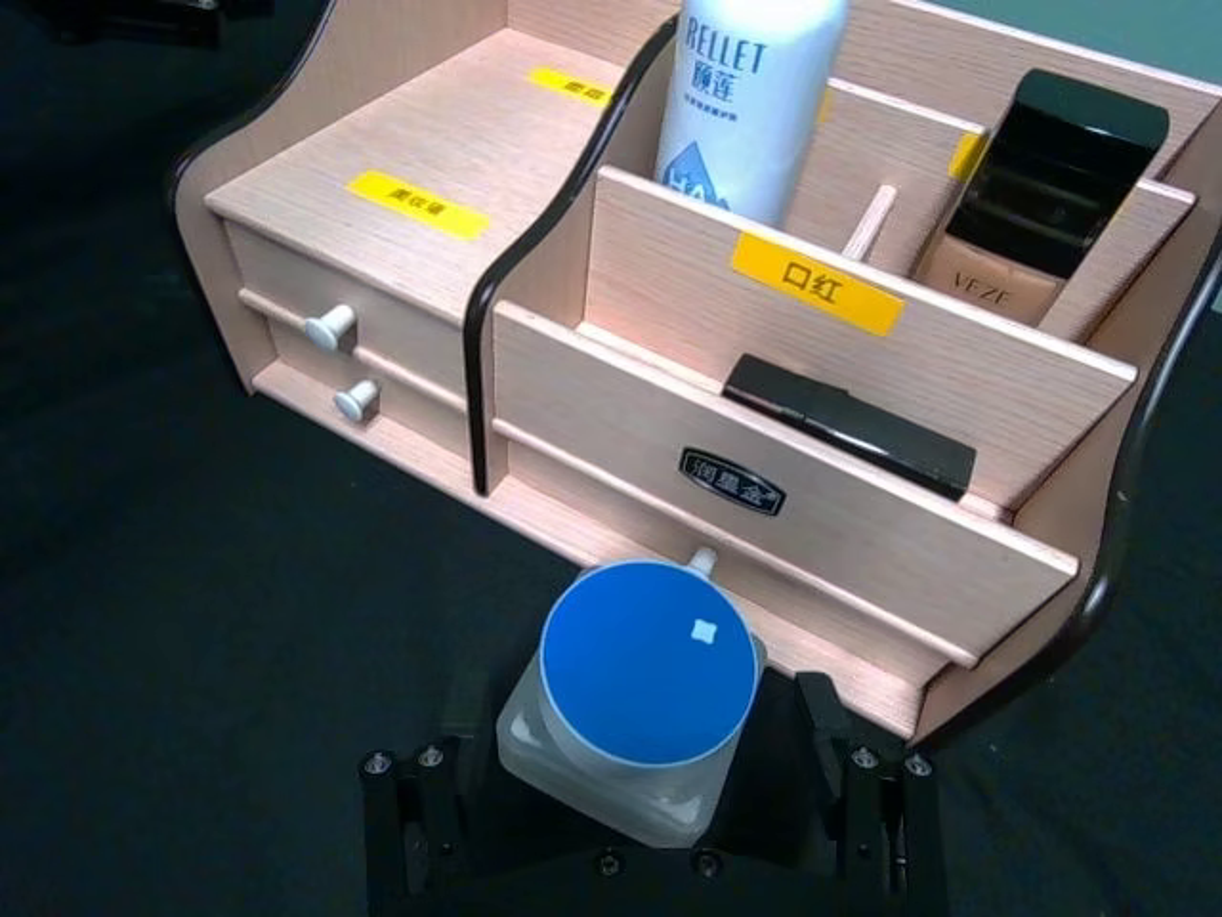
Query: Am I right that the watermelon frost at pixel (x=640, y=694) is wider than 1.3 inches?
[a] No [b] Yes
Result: [b] Yes
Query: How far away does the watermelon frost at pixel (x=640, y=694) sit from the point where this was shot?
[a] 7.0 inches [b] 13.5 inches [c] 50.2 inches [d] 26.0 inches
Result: [a] 7.0 inches
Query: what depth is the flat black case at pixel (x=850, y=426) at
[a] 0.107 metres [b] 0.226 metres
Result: [b] 0.226 metres
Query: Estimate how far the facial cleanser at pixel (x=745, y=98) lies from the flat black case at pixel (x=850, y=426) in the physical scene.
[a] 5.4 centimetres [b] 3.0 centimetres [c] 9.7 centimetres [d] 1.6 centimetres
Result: [c] 9.7 centimetres
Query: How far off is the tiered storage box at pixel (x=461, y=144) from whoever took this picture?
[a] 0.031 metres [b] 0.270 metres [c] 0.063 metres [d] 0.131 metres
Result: [b] 0.270 metres
